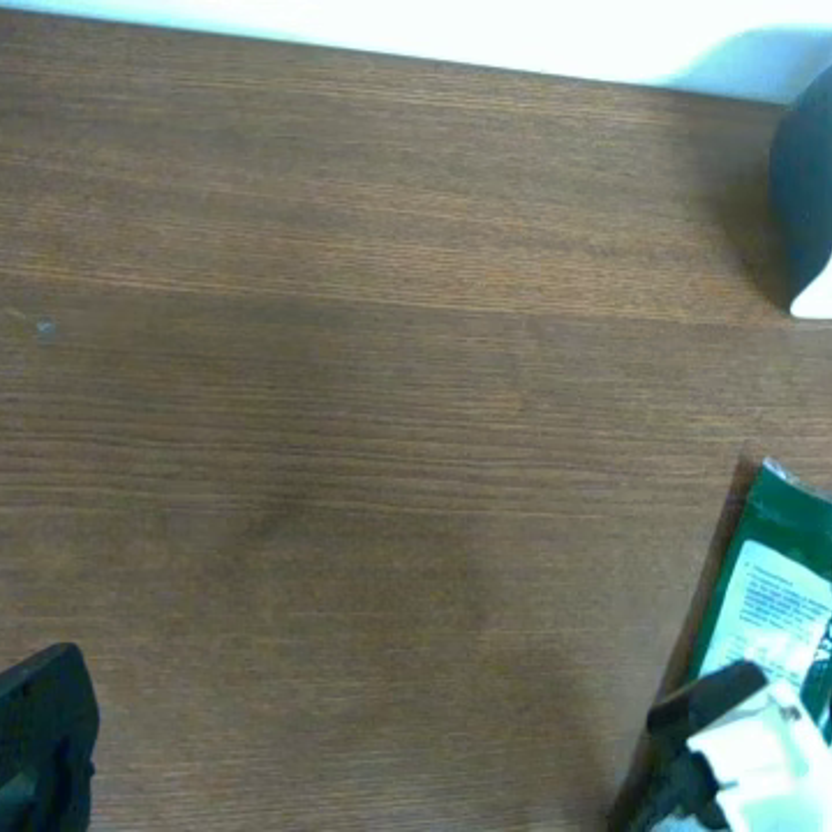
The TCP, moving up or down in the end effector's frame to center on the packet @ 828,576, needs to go 17 cm down.
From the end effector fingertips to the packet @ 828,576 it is 34 cm.
